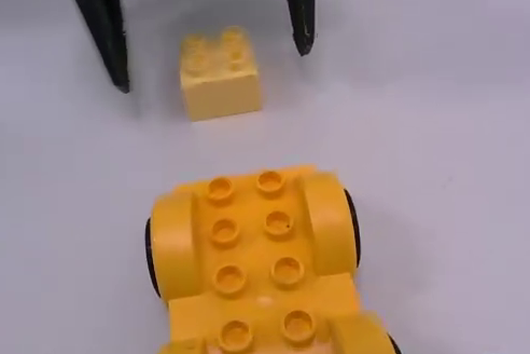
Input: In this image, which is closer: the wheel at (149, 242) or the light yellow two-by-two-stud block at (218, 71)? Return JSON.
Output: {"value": "wheel"}
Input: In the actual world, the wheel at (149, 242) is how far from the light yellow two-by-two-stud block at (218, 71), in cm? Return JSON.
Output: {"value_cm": 8.5}
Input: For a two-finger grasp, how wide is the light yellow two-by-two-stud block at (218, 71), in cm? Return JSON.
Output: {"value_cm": 3.2}
